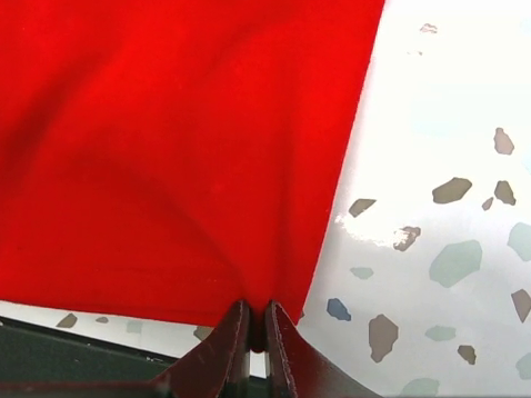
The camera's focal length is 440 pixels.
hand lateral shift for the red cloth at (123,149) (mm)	left by 45
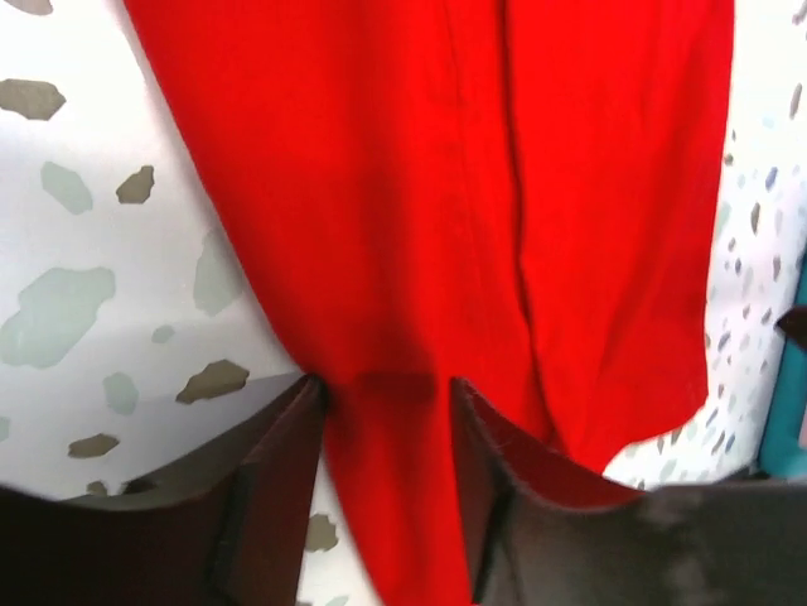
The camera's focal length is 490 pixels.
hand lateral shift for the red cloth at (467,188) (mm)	right by 26
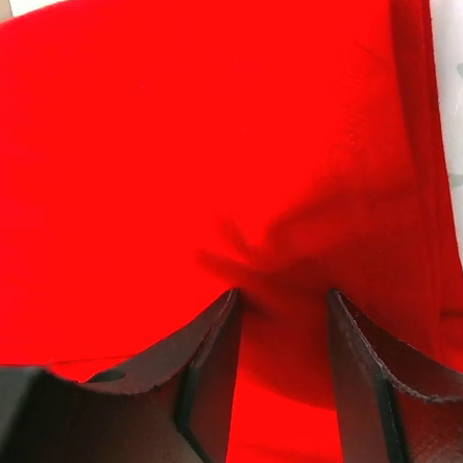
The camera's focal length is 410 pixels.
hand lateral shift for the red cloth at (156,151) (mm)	left by 43
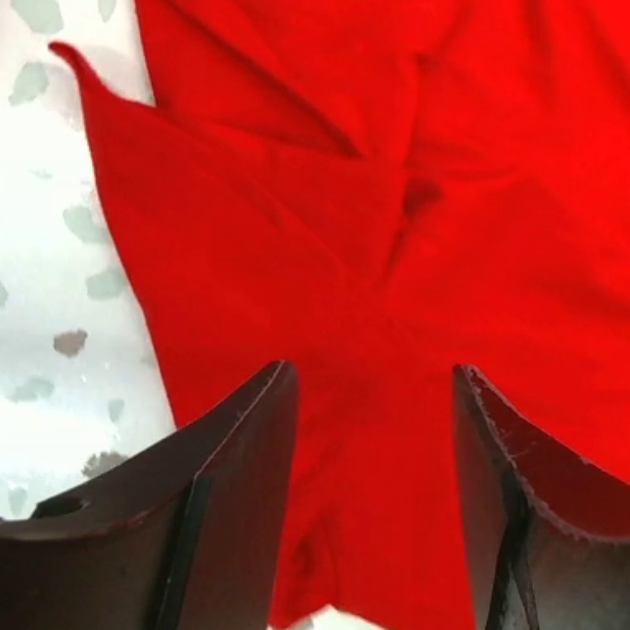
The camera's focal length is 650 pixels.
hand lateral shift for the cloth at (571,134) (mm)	right by 78
